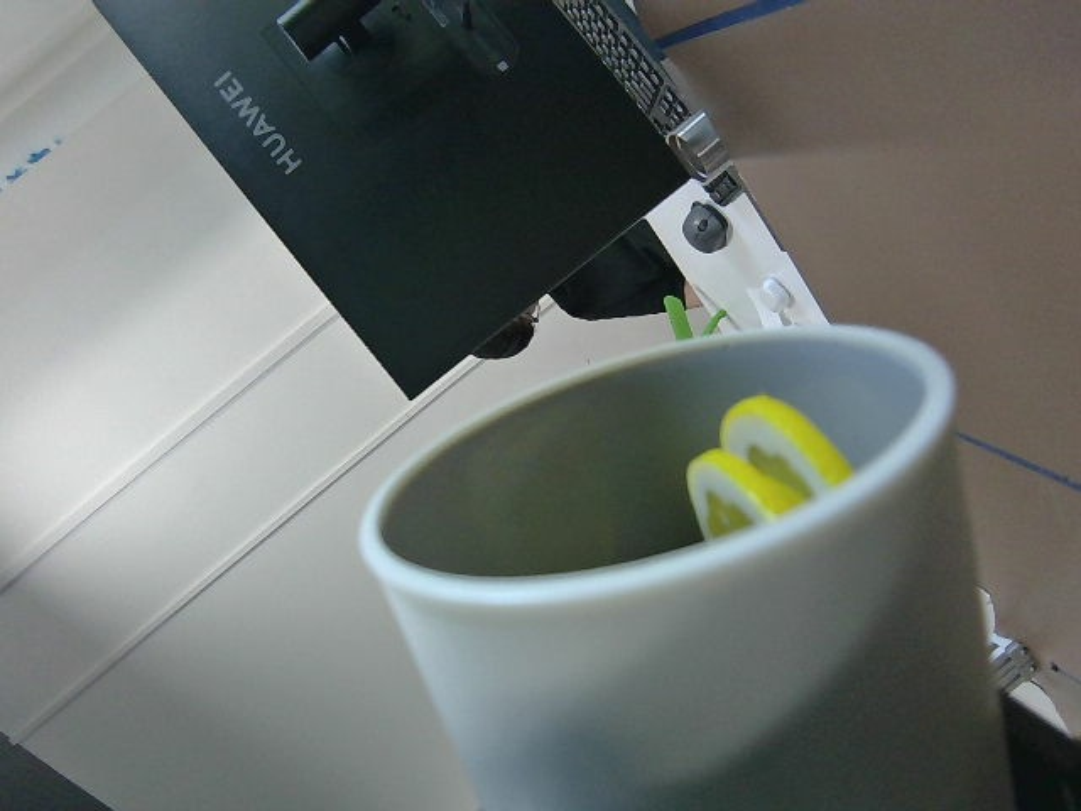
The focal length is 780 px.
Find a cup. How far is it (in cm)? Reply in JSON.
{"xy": [620, 663], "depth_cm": 7.9}
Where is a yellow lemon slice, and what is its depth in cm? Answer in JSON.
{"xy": [767, 431], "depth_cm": 10.8}
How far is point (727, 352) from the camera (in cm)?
12.6
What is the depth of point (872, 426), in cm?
10.9
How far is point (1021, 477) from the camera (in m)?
0.497
